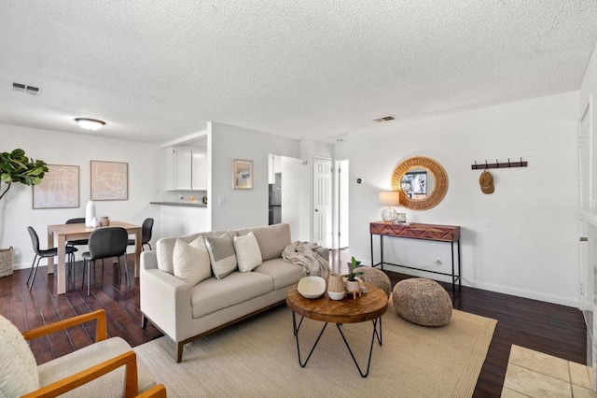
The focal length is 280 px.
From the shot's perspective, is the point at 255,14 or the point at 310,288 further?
the point at 310,288

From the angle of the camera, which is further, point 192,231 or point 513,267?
point 192,231

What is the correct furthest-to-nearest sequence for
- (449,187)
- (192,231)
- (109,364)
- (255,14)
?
(192,231) → (449,187) → (255,14) → (109,364)

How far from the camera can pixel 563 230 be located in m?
3.22

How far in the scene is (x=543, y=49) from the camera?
88.8 inches

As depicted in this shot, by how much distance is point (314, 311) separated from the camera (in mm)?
1941

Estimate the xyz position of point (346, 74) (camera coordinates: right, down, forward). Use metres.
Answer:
(0.46, -1.19, 2.68)

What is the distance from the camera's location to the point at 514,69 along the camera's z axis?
2.61 meters

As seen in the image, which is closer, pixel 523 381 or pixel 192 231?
pixel 523 381

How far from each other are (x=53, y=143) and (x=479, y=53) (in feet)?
21.5

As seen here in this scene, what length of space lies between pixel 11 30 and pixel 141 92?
1226mm

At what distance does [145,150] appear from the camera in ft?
20.4

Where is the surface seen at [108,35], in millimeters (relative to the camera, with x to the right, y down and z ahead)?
(-1377, -1181, 2029)

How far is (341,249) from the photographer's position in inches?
251

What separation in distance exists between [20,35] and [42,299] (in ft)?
9.69

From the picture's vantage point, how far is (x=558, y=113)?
10.7 ft

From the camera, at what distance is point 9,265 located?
174 inches

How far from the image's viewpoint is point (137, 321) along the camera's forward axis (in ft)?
9.11

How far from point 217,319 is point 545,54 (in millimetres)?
3528

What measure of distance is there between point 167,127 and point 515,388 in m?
5.31

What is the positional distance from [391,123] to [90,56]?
392cm

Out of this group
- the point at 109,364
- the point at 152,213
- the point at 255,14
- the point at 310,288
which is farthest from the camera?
the point at 152,213

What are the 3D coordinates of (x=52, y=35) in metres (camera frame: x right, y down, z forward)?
(-1.76, -1.17, 2.01)
